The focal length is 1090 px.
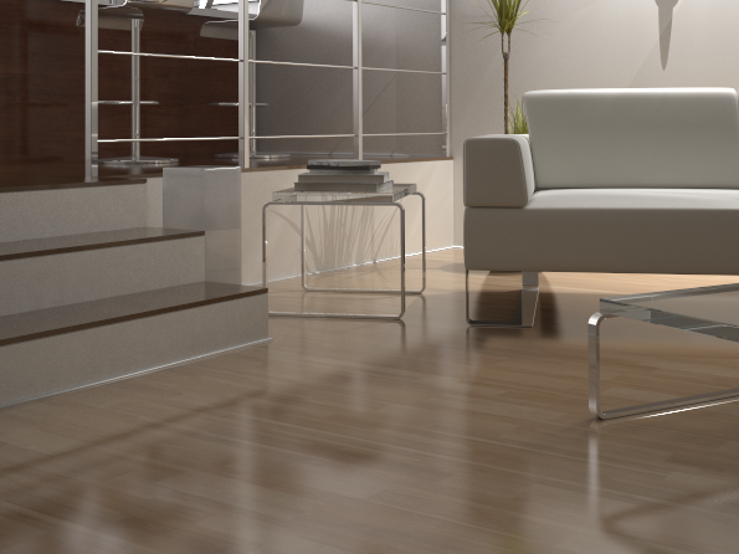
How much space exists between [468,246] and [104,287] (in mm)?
1048

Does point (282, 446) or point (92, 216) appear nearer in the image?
point (282, 446)

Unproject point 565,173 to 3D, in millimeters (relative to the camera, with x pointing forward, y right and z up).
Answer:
(3749, 676, 356)

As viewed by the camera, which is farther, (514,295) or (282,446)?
(514,295)

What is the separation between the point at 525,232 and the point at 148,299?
1092 millimetres

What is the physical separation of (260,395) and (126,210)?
3.44ft

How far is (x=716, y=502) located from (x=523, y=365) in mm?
1017

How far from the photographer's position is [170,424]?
2.34 meters

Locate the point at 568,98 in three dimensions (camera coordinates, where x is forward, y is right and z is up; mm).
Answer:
(3782, 699, 622)

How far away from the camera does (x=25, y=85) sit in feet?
15.8

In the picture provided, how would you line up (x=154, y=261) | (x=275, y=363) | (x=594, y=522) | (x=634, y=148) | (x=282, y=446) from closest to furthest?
1. (x=594, y=522)
2. (x=282, y=446)
3. (x=275, y=363)
4. (x=154, y=261)
5. (x=634, y=148)

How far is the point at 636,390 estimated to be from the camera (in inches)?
103

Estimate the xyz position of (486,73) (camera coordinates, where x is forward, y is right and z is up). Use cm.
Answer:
(525, 57, 99)

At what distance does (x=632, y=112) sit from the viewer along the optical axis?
12.2 feet

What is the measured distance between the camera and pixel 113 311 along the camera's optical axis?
9.20ft

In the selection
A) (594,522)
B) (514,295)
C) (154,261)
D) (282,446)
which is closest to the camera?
(594,522)

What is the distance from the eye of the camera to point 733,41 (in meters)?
4.56

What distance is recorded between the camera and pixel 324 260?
4625 mm

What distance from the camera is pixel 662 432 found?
2269 mm

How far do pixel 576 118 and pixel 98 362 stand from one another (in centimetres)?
190

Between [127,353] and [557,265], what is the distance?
4.09 feet

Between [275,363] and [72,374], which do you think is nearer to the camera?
[72,374]

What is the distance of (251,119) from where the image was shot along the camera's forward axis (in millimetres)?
5462
